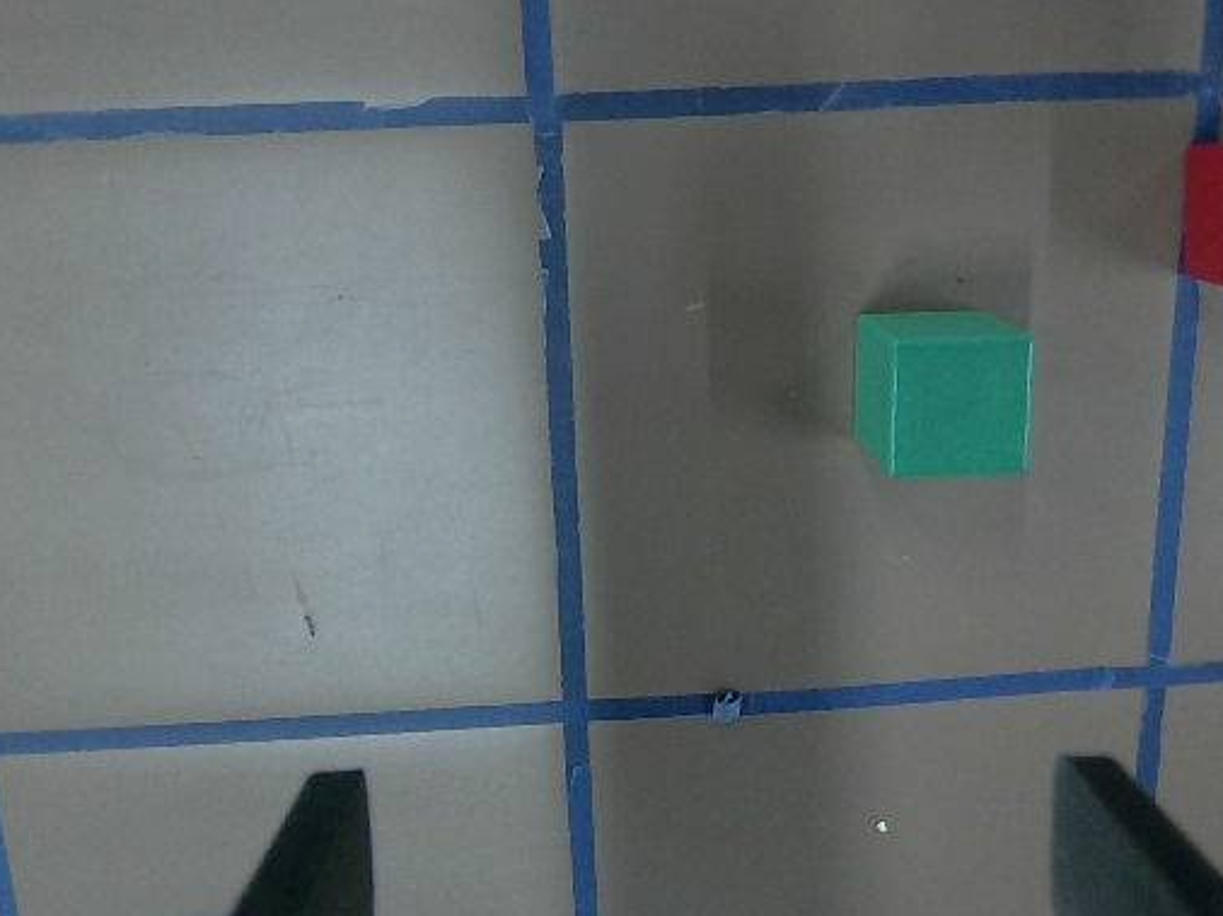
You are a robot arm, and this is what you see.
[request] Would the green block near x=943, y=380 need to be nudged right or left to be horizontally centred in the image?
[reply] left
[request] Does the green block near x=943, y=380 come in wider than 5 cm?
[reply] yes
